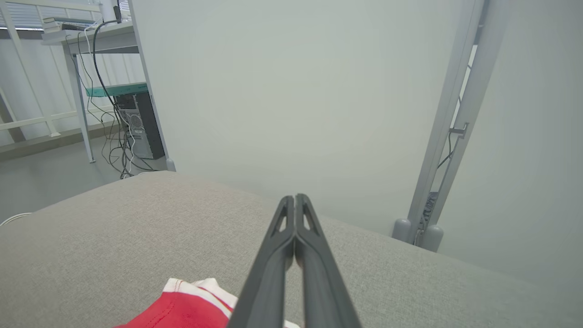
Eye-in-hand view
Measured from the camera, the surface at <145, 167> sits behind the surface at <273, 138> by 747 millimetres.
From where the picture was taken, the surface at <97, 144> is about 1720 millimetres away.
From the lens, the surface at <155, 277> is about 258 millimetres away.
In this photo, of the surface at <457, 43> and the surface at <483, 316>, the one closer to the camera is the surface at <483, 316>.
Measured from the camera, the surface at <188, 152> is 911 millimetres away.
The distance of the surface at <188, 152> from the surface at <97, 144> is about 1371 millimetres.
